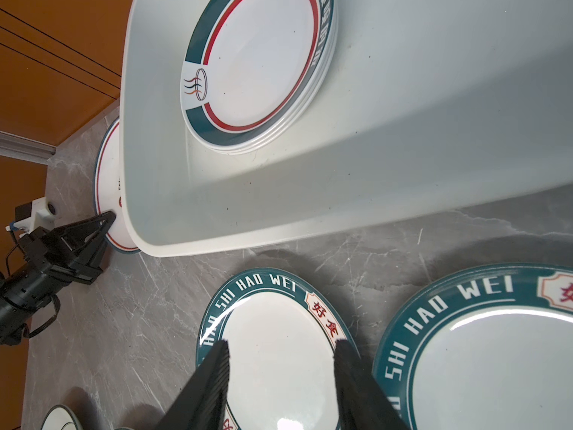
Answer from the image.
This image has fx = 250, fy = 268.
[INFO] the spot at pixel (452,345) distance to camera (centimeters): 17.3
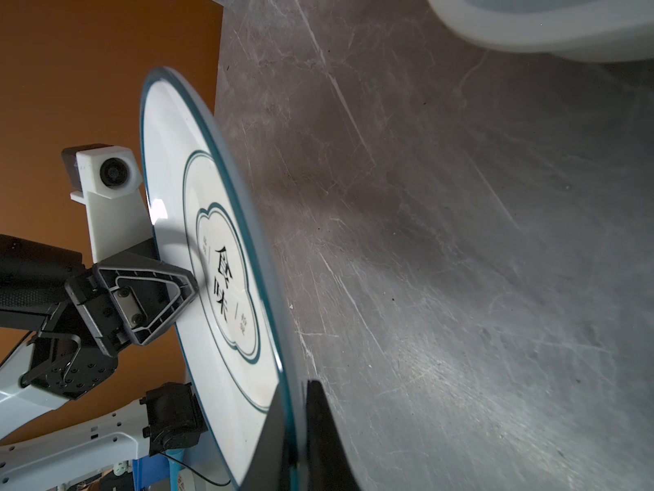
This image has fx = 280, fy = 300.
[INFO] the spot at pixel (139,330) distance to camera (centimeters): 18.9
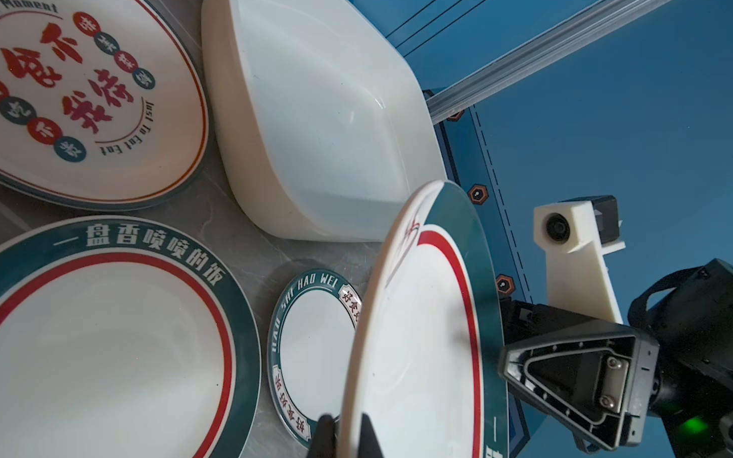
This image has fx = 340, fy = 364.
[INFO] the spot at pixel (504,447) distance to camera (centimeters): 21.5
